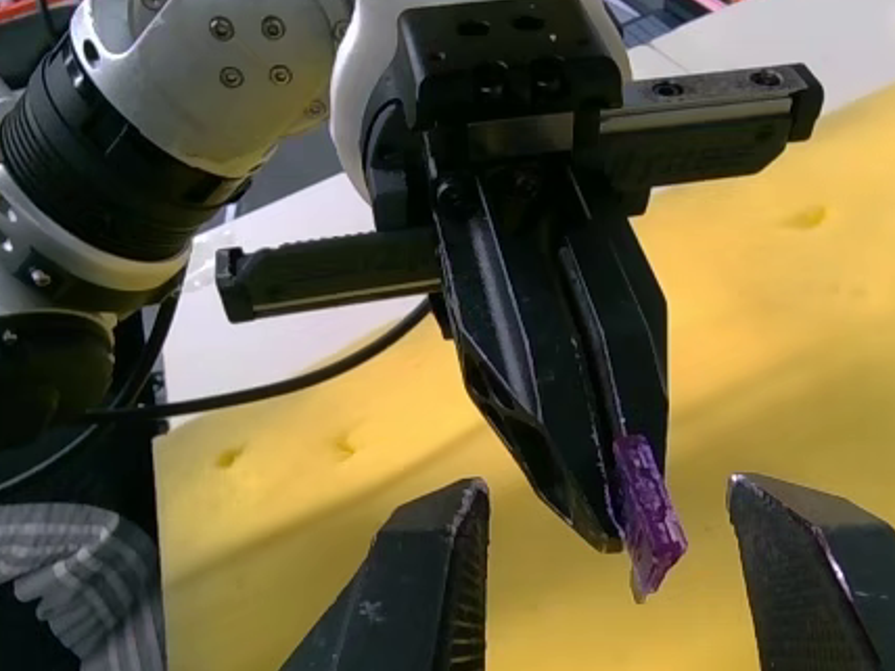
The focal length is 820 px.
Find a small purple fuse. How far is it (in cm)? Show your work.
Pixel: (651, 525)
Opposite edges: (638, 435), (662, 584)
Apparent size = √((662 - 638)² + (584 - 435)²) = 151 px
Physical size ≈ 2.0 cm
Depth = focal length · physical size / apparent size = 820 · 2.0 / 151 = 10.9 cm
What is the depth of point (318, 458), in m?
0.369
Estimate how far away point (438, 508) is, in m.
0.086
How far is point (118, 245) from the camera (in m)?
0.227
